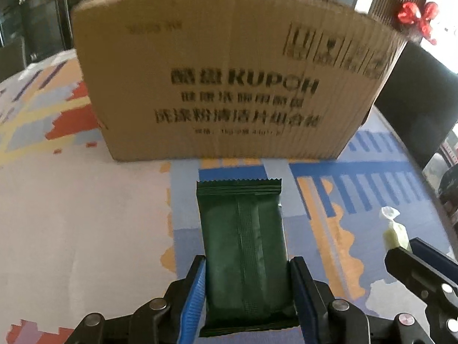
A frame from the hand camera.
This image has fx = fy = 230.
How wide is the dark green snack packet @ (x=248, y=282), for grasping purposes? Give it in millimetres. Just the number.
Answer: 42
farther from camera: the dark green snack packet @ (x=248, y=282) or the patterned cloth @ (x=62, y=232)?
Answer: patterned cloth
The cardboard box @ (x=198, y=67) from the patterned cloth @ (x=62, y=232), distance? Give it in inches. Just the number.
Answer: 6.8
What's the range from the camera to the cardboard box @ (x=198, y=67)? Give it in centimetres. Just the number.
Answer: 12.3
